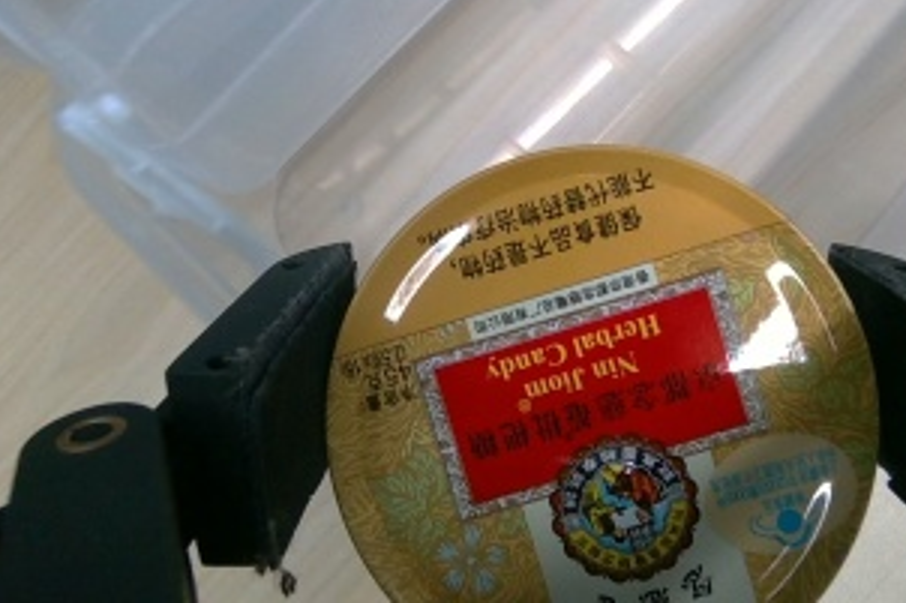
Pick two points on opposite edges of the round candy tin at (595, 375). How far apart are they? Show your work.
Actual size ≈ 6.4 cm
Edges: (334, 375), (871, 375)
Size in pixels = 871 − 334 = 537 px
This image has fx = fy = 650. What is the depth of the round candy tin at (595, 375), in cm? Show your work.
Depth = focal length × actual size ÷ size in pixels = 650 × 6.4 ÷ 537 = 7.7 cm
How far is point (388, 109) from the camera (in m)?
0.251
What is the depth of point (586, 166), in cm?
7.8
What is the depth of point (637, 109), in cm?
24.7
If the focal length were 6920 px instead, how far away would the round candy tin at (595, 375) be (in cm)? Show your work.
Depth = focal length × actual size ÷ size in pixels = 6920 × 6.4 ÷ 537 = 82.5 cm
